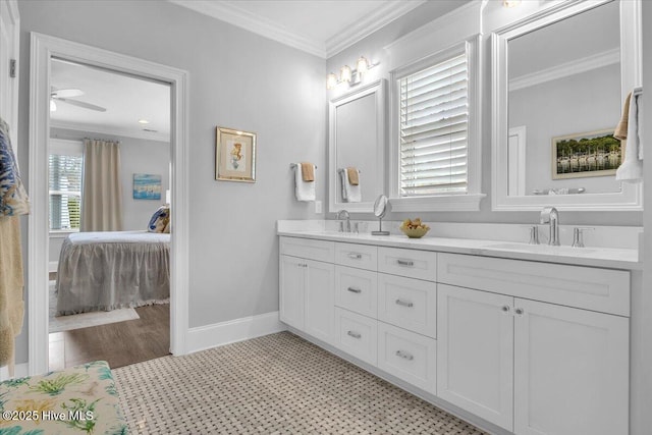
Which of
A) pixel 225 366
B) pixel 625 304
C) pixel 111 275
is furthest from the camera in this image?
pixel 111 275

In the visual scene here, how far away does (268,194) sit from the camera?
10.5 ft

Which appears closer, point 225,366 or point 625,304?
point 625,304

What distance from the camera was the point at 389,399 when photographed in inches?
81.4

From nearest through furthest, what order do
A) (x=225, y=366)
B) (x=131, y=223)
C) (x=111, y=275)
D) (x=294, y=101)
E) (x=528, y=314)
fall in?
1. (x=528, y=314)
2. (x=225, y=366)
3. (x=294, y=101)
4. (x=111, y=275)
5. (x=131, y=223)

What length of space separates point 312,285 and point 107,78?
11.7 ft

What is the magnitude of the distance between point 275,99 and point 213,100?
22.8 inches

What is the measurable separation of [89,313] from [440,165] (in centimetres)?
384

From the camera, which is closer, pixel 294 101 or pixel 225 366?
pixel 225 366

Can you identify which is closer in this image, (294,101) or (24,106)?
(24,106)

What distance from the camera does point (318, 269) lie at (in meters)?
2.73

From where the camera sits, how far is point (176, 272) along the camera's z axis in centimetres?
271

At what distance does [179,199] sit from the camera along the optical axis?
2.71 metres

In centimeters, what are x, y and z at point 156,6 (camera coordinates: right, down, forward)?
(-123, -153, 262)

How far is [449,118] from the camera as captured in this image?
253cm

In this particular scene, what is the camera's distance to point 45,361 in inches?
86.9

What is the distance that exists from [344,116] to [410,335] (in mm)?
2105

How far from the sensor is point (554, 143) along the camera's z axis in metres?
2.00

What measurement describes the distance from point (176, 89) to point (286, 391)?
226 centimetres

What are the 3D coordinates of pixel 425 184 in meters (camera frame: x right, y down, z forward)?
(0.74, -0.24, 2.71)

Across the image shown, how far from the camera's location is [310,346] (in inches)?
113

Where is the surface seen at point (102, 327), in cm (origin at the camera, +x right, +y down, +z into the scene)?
(-209, 103, 337)

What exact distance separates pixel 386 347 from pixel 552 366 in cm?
93
